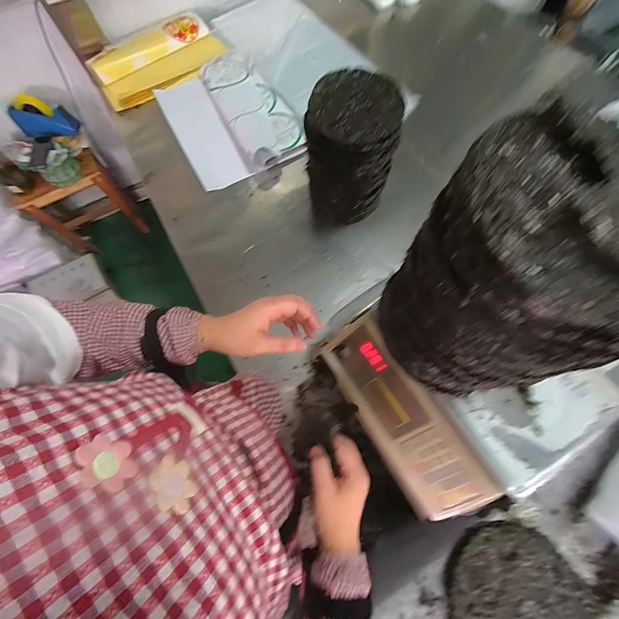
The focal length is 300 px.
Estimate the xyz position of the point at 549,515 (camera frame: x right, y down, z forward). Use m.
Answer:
(0.391, 0.335, 0.485)

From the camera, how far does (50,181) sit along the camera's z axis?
116.6 cm

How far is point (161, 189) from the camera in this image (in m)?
1.584

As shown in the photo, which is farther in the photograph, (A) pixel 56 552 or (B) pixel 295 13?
(B) pixel 295 13

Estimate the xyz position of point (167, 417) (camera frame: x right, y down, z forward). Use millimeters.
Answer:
(-127, 97, 268)

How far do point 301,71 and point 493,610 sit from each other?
158.3 centimetres

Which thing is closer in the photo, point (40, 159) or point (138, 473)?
point (138, 473)

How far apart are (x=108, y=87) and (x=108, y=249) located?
2.770 ft

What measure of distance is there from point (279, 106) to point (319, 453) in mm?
1058

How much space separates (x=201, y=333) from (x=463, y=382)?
31.9 cm

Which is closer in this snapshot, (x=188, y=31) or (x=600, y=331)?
(x=600, y=331)

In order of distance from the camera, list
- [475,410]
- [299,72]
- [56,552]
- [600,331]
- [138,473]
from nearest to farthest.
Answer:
[56,552] < [600,331] < [138,473] < [475,410] < [299,72]

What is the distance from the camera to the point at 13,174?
1129 millimetres

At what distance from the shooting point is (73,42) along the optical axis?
112.3cm

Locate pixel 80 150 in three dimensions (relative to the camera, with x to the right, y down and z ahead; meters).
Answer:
(-0.966, -0.671, 1.256)

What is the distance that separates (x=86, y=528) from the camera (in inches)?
7.03

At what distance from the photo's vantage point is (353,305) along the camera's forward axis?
620 millimetres

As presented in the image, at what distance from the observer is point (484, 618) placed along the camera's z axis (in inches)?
16.83

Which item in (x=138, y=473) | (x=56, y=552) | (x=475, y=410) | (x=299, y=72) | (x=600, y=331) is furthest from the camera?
(x=299, y=72)

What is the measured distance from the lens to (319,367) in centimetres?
72.7

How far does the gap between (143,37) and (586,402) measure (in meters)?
1.667

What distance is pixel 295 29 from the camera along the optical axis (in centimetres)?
114.5

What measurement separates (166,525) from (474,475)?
1.355ft
